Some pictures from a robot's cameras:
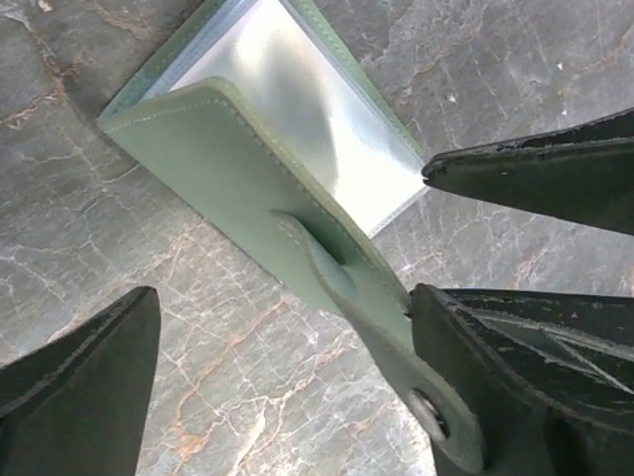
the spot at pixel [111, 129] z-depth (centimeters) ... 17.5
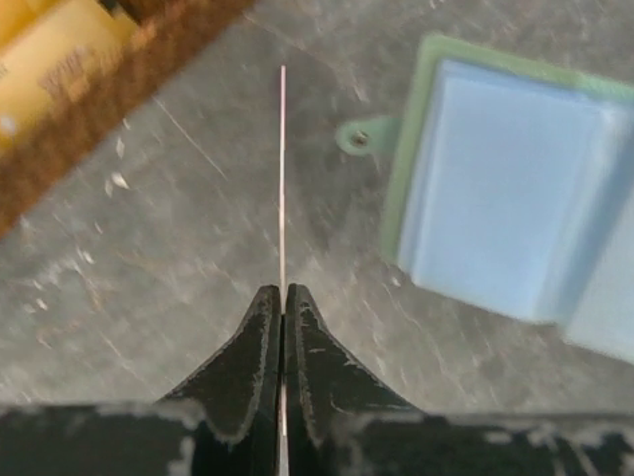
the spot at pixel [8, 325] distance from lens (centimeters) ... 27.4
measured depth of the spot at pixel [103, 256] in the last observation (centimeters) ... 28.9
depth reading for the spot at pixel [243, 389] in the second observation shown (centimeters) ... 8.3
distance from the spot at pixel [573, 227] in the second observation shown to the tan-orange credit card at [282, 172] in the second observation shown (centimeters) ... 15.7
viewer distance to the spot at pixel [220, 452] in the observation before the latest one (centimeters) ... 23.5
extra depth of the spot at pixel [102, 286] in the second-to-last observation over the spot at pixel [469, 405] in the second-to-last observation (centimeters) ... 9.0
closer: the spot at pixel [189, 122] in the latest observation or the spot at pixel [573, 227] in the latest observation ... spot at pixel [573, 227] in the latest observation
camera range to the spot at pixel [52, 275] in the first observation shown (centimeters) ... 18.3
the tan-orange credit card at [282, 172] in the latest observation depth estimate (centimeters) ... 31.8
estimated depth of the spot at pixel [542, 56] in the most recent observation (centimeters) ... 37.1
